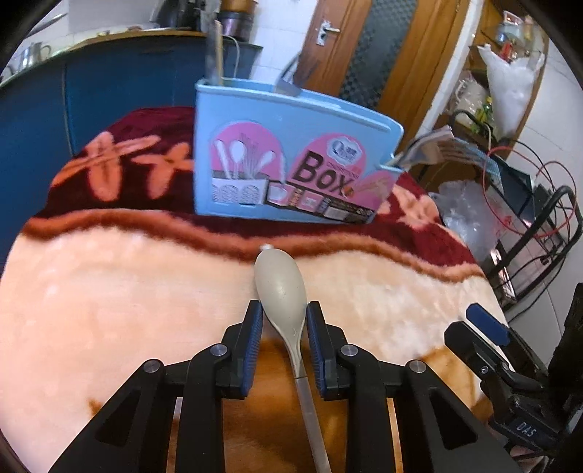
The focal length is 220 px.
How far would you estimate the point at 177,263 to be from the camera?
14.0 centimetres

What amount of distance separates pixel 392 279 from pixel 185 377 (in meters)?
0.17

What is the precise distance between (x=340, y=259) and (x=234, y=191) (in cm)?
10.2

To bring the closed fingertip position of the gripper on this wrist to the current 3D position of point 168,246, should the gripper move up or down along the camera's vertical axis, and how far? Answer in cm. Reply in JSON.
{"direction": "up", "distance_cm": 3.6}

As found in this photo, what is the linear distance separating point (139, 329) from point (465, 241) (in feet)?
1.72

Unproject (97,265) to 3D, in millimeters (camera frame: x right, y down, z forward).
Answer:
(-135, 12, 118)

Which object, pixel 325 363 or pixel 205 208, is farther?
pixel 205 208

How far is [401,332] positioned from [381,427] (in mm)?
126

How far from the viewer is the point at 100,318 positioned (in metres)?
0.10

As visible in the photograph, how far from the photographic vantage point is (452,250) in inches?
9.68

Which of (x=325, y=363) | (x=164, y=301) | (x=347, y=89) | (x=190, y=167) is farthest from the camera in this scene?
(x=347, y=89)

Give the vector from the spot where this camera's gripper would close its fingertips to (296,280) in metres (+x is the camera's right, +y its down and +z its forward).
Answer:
(0.006, -0.016, 0.000)

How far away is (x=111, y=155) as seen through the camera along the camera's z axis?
7.94 inches

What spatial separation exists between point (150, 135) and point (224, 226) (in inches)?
8.56

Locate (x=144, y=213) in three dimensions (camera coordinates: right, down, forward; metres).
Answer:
(-0.118, -0.030, 0.160)

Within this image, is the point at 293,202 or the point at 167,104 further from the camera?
the point at 167,104

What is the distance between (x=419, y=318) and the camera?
16.0 cm

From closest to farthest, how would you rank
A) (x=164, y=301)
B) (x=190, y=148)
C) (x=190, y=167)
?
(x=164, y=301) → (x=190, y=167) → (x=190, y=148)

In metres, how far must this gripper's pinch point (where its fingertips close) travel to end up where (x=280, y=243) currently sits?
0.06

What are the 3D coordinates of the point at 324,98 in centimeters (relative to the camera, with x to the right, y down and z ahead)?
(3.5, -14.0, 17.3)

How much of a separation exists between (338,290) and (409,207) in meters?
0.22

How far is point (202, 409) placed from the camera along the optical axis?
49mm

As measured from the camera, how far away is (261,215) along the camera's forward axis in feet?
0.63

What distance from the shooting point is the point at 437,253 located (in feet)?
0.75

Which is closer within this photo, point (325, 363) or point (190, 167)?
point (325, 363)

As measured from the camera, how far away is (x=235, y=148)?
0.464ft

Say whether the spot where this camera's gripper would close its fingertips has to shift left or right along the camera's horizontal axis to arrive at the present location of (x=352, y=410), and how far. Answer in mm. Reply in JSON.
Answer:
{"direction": "right", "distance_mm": 19}
